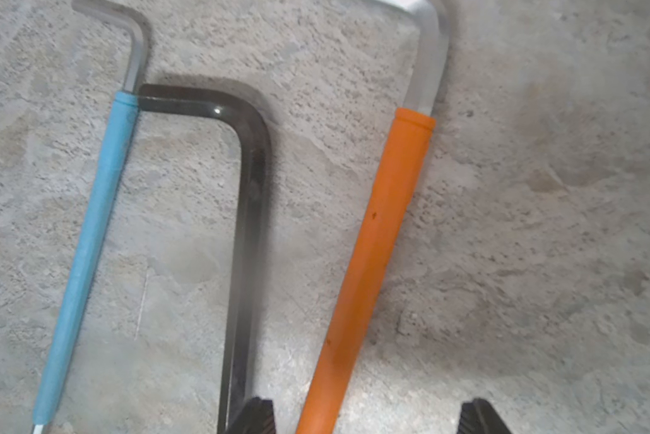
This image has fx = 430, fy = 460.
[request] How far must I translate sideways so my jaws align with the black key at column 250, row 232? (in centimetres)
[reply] Estimate: 3.7 centimetres to the left.
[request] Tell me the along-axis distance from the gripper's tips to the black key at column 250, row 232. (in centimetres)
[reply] 4.7 centimetres more.
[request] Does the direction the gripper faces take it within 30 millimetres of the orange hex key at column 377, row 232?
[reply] Yes.
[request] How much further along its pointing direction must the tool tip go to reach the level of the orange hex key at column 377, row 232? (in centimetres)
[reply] 3.9 centimetres in the pointing direction.
